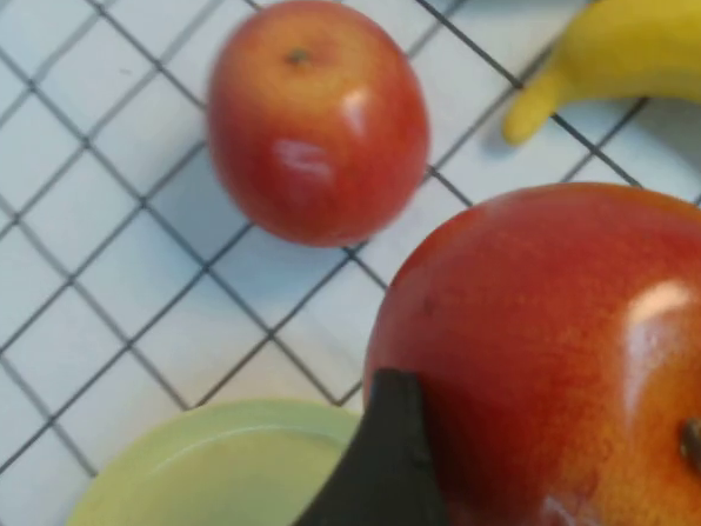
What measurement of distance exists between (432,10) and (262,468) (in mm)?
196

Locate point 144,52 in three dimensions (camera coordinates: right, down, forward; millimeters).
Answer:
(-91, -93, 319)

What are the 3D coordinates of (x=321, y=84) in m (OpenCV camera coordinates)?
(-0.009, -0.053, 0.212)

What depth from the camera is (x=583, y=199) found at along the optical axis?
10.2 centimetres

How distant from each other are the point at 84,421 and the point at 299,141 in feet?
0.549

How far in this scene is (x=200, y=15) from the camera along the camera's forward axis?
0.314 metres

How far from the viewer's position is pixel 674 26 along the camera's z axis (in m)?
0.224

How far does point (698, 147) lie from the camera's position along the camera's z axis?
0.262 meters

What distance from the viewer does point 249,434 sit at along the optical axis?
11.00 inches

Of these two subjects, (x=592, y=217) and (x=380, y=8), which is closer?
(x=592, y=217)

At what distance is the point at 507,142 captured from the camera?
27.0cm

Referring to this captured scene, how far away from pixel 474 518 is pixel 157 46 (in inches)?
11.01

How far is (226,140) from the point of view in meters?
0.224

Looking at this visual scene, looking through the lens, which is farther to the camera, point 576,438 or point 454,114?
point 454,114

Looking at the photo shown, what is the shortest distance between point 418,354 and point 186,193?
22.3 centimetres

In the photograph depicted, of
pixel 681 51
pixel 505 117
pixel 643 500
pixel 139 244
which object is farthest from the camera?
pixel 139 244

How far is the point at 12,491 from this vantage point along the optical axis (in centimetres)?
30.5
